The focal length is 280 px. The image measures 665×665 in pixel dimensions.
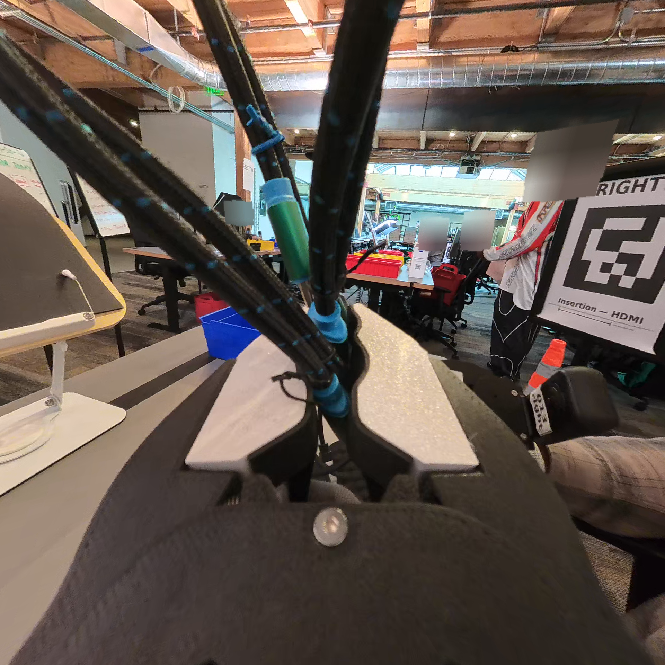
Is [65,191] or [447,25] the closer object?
[65,191]

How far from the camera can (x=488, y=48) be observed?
313.7 cm

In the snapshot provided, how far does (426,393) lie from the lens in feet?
0.263

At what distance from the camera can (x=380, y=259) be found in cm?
197.2

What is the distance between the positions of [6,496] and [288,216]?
1.621 feet

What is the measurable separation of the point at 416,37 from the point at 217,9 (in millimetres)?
4732

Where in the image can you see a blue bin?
(227,334)

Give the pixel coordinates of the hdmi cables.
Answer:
(324, 324)

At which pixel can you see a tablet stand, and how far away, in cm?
[54, 424], 43.2 cm

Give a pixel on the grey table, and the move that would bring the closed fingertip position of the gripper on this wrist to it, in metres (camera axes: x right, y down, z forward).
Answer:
[43,539], offset (-0.300, 0.225, 0.147)

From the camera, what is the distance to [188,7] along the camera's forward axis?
299.3 centimetres

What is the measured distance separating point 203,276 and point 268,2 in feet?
16.622

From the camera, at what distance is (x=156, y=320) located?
2887mm

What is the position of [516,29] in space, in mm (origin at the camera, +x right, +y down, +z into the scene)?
(1988, -3281, 3019)

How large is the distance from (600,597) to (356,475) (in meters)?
0.367

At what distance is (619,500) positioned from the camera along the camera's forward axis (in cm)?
28.5

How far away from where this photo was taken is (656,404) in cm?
229.1

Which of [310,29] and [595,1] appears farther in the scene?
[310,29]

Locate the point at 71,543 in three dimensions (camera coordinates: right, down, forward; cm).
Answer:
(-27.0, 21.8, 28.9)

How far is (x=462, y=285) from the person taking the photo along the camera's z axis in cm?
247.6

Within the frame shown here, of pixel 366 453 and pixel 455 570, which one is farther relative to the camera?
pixel 366 453
